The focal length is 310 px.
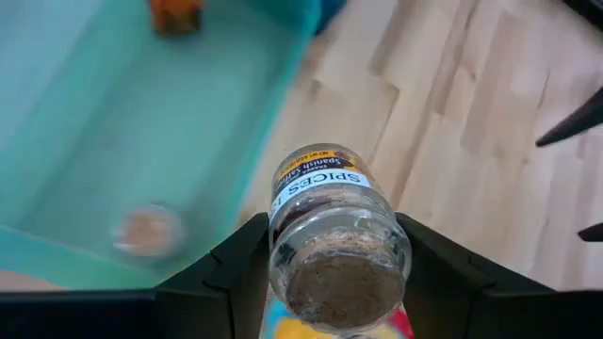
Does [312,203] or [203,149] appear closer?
[312,203]

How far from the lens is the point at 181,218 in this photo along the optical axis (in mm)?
247

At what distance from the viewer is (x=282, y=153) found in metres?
0.280

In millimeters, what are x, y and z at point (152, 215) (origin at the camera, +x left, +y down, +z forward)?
(93, 26, 185)

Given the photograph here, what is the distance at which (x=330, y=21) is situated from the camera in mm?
297

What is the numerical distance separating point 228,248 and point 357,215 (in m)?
0.033

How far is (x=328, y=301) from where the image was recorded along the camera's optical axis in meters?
0.075

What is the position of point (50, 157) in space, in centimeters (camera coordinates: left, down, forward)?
(19.3, -1.1, 22.9)

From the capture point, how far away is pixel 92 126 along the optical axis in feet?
0.792

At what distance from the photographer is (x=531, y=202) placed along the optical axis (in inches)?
13.86

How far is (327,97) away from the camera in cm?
30.4

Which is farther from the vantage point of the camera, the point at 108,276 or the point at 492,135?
the point at 492,135

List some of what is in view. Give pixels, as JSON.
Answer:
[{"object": "small glass spice jar", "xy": [332, 239]}]

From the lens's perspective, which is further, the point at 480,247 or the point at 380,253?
the point at 480,247

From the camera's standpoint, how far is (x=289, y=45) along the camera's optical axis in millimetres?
304

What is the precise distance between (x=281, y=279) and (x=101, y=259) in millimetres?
213

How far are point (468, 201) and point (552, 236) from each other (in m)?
0.121

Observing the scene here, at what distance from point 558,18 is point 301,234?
1.834ft
